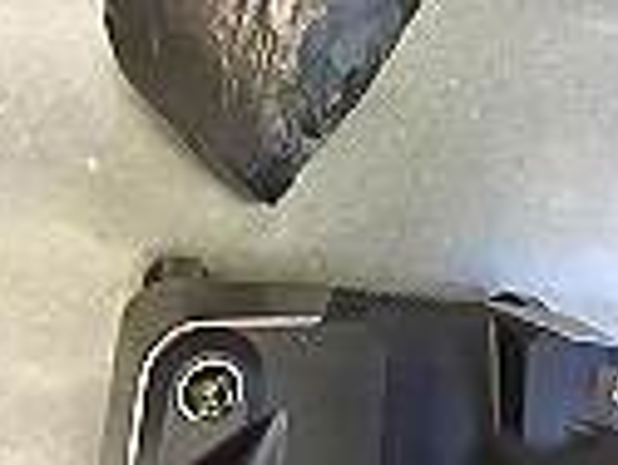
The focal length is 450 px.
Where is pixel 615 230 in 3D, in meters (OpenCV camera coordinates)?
(0.703, -0.006, 0.974)

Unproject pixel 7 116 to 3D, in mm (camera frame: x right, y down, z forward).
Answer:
(-372, -144, 589)

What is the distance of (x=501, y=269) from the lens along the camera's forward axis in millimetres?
862

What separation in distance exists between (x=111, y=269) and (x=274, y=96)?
0.345m

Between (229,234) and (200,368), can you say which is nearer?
(200,368)

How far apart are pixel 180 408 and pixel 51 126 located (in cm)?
42.5

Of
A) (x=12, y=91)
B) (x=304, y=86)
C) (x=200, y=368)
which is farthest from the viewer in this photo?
(x=12, y=91)

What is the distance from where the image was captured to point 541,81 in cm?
87.1

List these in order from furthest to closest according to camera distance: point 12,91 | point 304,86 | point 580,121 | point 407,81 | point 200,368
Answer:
point 580,121 → point 407,81 → point 12,91 → point 304,86 → point 200,368

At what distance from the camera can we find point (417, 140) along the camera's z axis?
77.2 centimetres

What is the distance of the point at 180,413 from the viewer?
0.375 m

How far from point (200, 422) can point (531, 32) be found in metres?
0.901

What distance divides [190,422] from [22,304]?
36.5 centimetres

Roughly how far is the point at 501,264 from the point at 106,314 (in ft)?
2.285

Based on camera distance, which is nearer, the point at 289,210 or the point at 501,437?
the point at 501,437

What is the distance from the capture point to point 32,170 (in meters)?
0.600

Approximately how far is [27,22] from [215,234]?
1.150ft

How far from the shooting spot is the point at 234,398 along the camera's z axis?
385mm

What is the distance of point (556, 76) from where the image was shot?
34.83 inches

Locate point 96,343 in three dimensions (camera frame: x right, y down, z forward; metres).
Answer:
(-0.289, 0.153, 0.641)

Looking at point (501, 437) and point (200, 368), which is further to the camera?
point (501, 437)

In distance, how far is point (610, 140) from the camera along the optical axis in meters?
0.953

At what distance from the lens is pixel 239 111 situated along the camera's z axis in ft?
1.567
